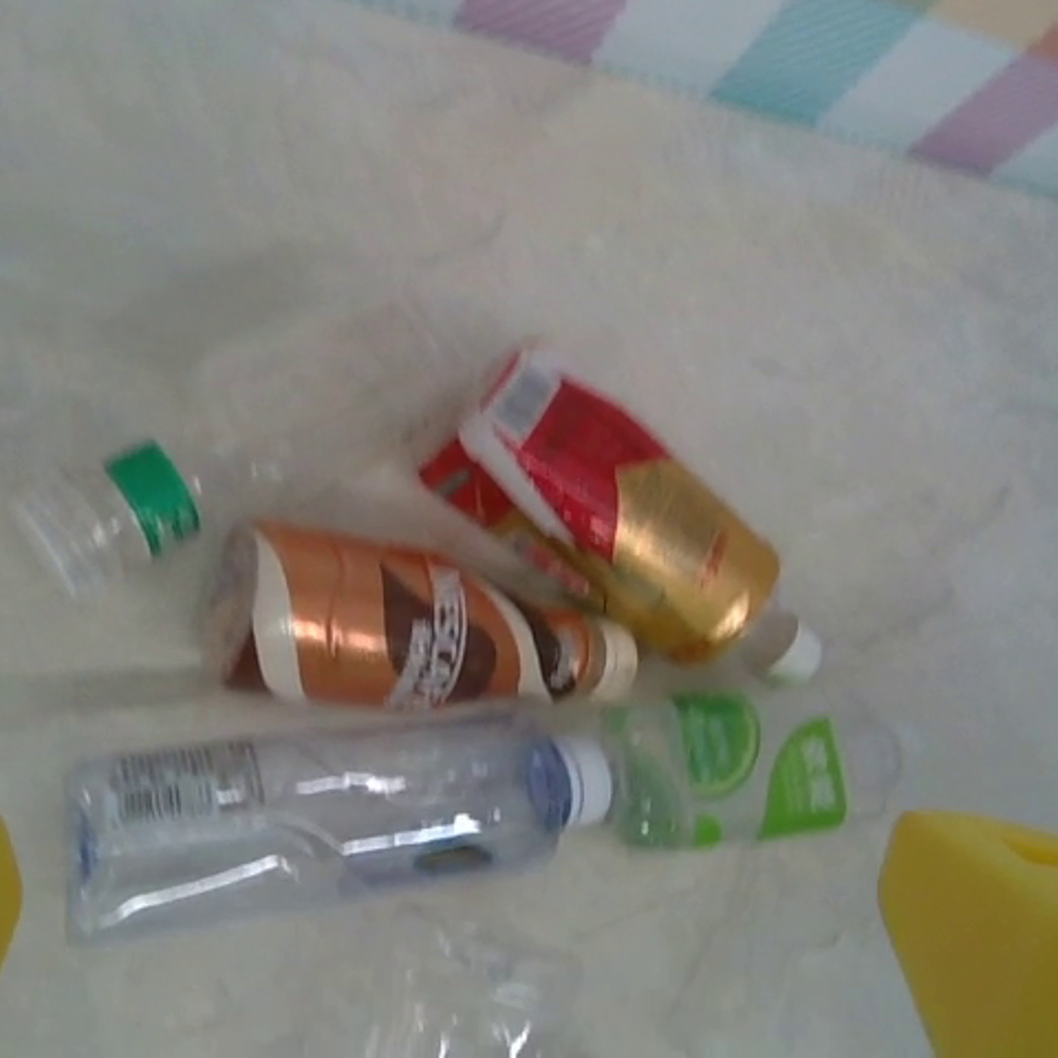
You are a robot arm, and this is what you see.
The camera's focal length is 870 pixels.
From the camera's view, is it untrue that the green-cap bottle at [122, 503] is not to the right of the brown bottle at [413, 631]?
No
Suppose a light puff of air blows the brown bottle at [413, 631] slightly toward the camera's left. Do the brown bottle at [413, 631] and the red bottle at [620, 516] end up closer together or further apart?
Further apart
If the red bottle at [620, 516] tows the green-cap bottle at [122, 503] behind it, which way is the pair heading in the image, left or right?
Right
